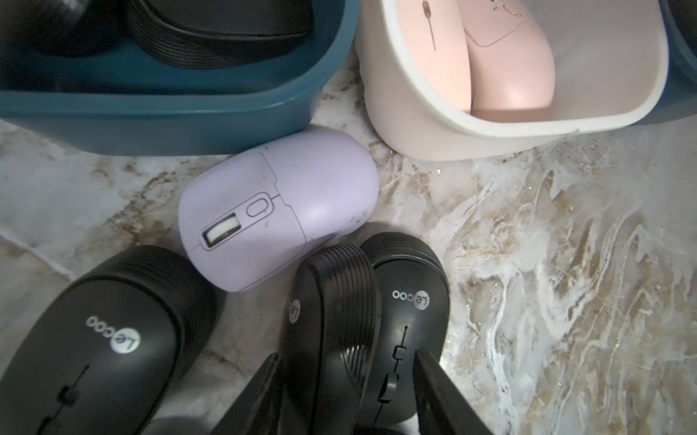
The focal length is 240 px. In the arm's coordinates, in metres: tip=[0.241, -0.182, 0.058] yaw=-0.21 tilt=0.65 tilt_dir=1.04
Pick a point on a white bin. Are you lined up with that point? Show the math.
White bin: at (606, 38)
Where the gripper would land if lowered vertically: (344, 364)
Error right in the picture ≈ 0.163 m
Error up in the picture ≈ 0.164 m
Picture right, in the arm's axes = (cos(yaw), sin(yaw)) = (cos(-0.21), sin(-0.21)) = (0.978, -0.208)
Picture up, in the arm's axes = (-sin(yaw), cos(yaw)) = (0.208, 0.978)
Move = error right × picture right + error up × picture up = 0.163 × (0.978, -0.208) + 0.164 × (0.208, 0.978) = (0.194, 0.126) m
New position = tip + move = (0.241, -0.182) + (0.194, 0.126) = (0.435, -0.056) m
Length of the move = √(0.194² + 0.126²) = 0.231 m
Lined up (within 0.02 m)? 0.231 ≥ 0.02, so no
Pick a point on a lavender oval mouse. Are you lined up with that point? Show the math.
Lavender oval mouse: at (291, 194)
Where the gripper would land if lowered vertically: (344, 364)
Error right in the picture ≈ -0.021 m
Error up in the picture ≈ 0.066 m
Picture right, in the arm's axes = (cos(yaw), sin(yaw)) = (cos(-0.21), sin(-0.21)) = (0.978, -0.208)
Picture up, in the arm's axes = (-sin(yaw), cos(yaw)) = (0.208, 0.978)
Move = error right × picture right + error up × picture up = -0.021 × (0.978, -0.208) + 0.066 × (0.208, 0.978) = (-0.007, 0.069) m
New position = tip + move = (0.241, -0.182) + (-0.007, 0.069) = (0.234, -0.113) m
Length of the move = √((-0.007)² + 0.069²) = 0.069 m
Lined up (within 0.02 m)? 0.069 ≥ 0.02, so no
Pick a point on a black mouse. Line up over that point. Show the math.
Black mouse: at (412, 281)
Where the gripper would land if lowered vertically: (344, 364)
Error right in the picture ≈ 0.039 m
Error up in the picture ≈ 0.028 m
Picture right, in the arm's axes = (cos(yaw), sin(yaw)) = (cos(-0.21), sin(-0.21)) = (0.978, -0.208)
Picture up, in the arm's axes = (-sin(yaw), cos(yaw)) = (0.208, 0.978)
Move = error right × picture right + error up × picture up = 0.039 × (0.978, -0.208) + 0.028 × (0.208, 0.978) = (0.044, 0.019) m
New position = tip + move = (0.241, -0.182) + (0.044, 0.019) = (0.285, -0.163) m
Length of the move = √(0.044² + 0.019²) = 0.048 m
Lined up before the move (within 0.02 m)? 0.048 ≥ 0.02, so no
